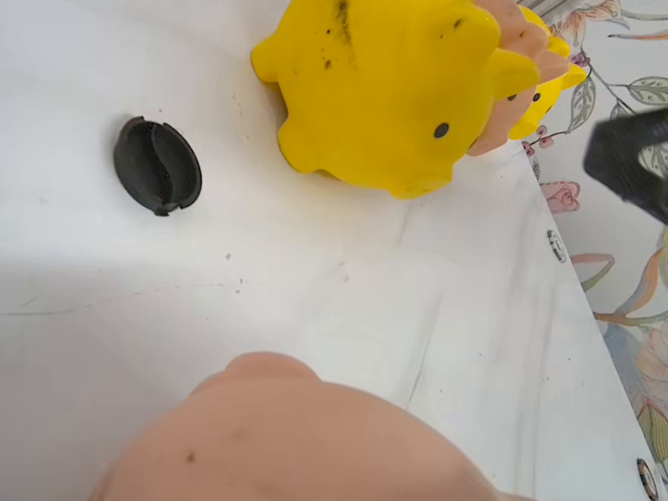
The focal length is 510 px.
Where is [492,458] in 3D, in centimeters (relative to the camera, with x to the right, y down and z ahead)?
(9.2, 11.6, 31.8)

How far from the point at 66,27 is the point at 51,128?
0.044m

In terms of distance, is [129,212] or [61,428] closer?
[61,428]

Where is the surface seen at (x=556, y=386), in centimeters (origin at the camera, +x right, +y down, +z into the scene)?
(18.7, 10.9, 46.0)

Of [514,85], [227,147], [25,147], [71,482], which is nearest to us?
[71,482]

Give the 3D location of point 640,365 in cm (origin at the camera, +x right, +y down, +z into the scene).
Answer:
(39.2, 13.9, 70.9)

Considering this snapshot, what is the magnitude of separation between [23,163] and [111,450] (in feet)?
0.275

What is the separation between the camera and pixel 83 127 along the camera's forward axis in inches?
6.65

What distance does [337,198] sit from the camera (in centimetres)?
28.7

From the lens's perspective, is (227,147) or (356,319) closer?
(227,147)

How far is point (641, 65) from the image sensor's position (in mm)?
723

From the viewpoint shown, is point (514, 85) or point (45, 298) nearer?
point (45, 298)

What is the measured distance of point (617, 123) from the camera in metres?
0.146

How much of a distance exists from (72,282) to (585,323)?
602 mm

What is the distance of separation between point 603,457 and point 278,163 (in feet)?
1.367

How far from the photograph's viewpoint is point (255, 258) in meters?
0.215

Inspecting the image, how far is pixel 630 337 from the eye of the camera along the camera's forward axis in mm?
717

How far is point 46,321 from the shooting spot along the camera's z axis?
136 millimetres

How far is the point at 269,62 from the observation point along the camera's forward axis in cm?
26.0

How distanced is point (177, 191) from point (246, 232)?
4.0 centimetres

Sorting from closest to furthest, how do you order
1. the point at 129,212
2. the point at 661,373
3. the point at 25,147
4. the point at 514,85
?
1. the point at 25,147
2. the point at 129,212
3. the point at 514,85
4. the point at 661,373

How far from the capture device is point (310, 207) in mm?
262

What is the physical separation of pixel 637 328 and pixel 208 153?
2.236 feet
